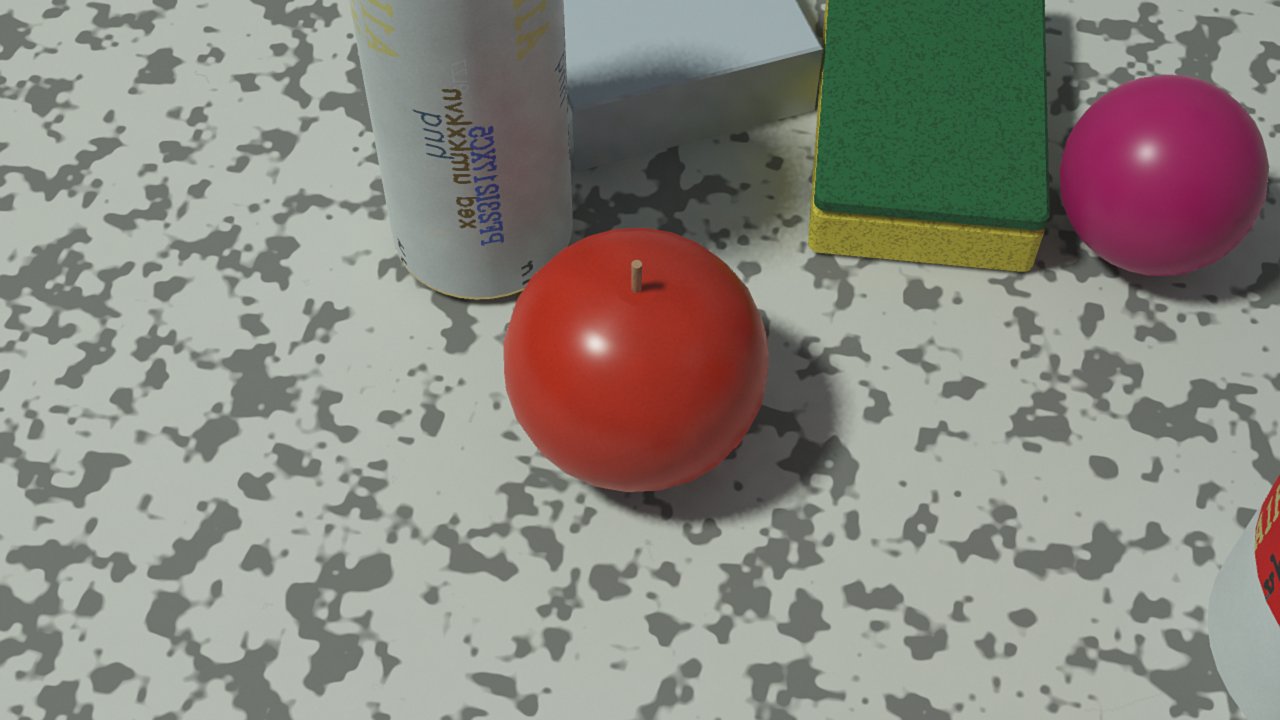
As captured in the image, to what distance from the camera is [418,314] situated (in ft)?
1.626

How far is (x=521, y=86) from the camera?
1.402ft

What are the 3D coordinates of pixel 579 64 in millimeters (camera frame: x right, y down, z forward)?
(-18, -87, 510)

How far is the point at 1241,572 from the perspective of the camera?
420mm

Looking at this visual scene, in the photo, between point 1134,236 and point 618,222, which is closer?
point 1134,236

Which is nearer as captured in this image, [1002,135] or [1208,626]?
[1208,626]

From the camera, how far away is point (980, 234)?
49.1cm

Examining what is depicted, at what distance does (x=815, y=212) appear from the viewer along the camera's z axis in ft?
1.618

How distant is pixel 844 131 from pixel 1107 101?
0.242 ft

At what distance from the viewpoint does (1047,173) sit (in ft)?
1.616

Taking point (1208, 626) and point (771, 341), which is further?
point (771, 341)

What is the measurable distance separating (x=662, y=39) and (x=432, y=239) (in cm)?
9.9

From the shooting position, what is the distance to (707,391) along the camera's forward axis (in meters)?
0.421

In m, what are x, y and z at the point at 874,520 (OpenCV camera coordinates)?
(0.063, 0.043, 0.460)

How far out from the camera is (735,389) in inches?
16.81

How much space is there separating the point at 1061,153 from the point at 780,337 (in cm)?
11.3

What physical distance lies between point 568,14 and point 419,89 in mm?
111
